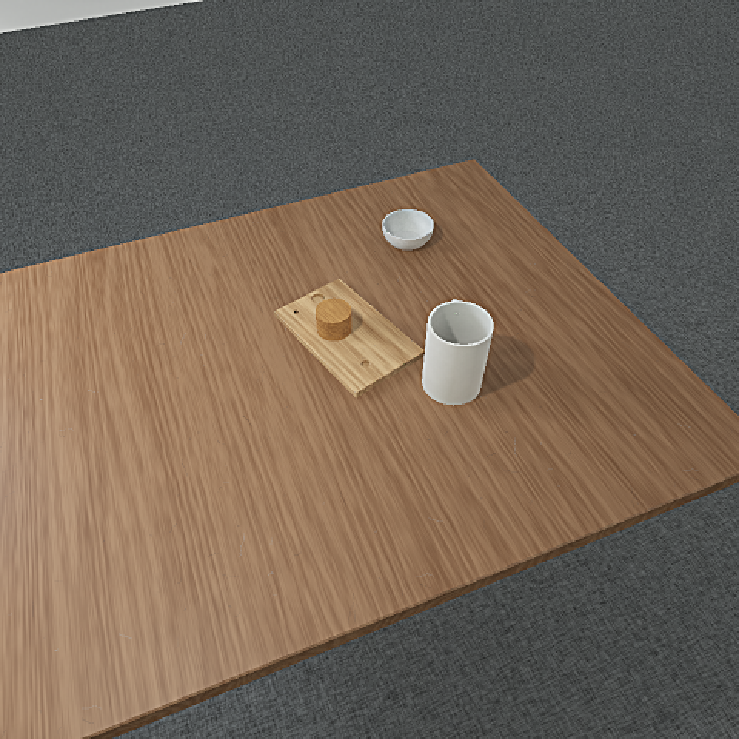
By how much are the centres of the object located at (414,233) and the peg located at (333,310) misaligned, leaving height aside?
Approximately 9.6 inches
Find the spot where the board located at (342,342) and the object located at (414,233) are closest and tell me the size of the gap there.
Approximately 4.4 inches
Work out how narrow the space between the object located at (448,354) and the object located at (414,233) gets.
Approximately 7.7 inches
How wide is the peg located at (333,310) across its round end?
Approximately 2.0 inches
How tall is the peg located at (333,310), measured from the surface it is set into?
Approximately 1.4 inches
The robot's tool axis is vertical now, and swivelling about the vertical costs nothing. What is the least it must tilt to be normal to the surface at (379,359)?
Approximately 0°
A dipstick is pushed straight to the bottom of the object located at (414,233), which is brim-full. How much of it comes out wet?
Approximately 1.3 inches
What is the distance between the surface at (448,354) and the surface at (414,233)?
Approximately 14.7 inches
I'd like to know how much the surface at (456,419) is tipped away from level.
Approximately 0°
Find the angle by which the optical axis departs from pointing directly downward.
Approximately 41°
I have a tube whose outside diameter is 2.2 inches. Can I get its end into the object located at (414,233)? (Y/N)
Y
